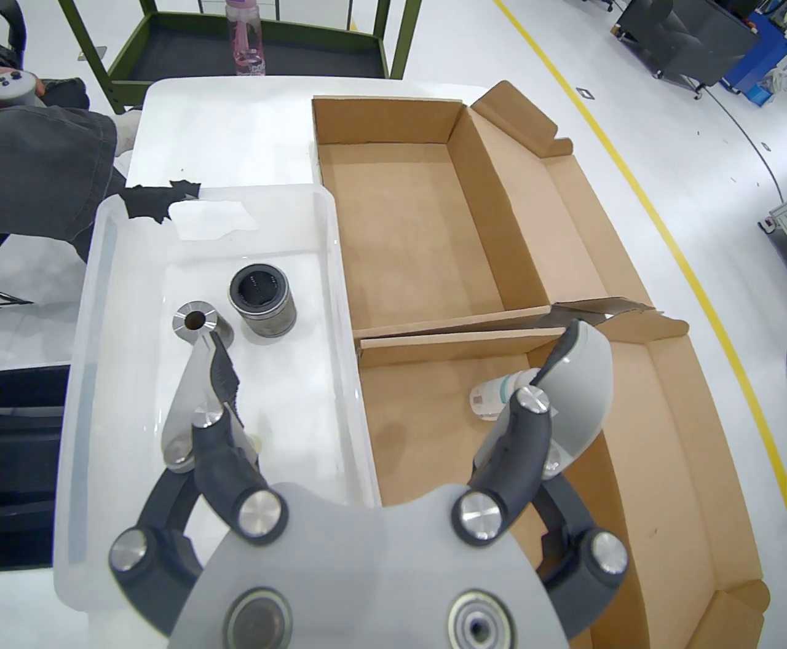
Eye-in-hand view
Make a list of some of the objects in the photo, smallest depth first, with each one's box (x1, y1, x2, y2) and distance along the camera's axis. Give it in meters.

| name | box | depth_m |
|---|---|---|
| silver metal cylinder | [172, 301, 234, 347] | 0.268 |
| white bottle | [469, 368, 540, 421] | 0.276 |
| open cardboard box | [359, 310, 769, 649] | 0.287 |
| silver metal cylinder | [229, 264, 297, 337] | 0.299 |
| clear plastic bin | [53, 185, 380, 614] | 0.300 |
| open cardboard box | [313, 82, 650, 339] | 0.410 |
| pink water bottle | [226, 0, 266, 76] | 0.606 |
| green metal cart | [58, 0, 421, 114] | 0.734 |

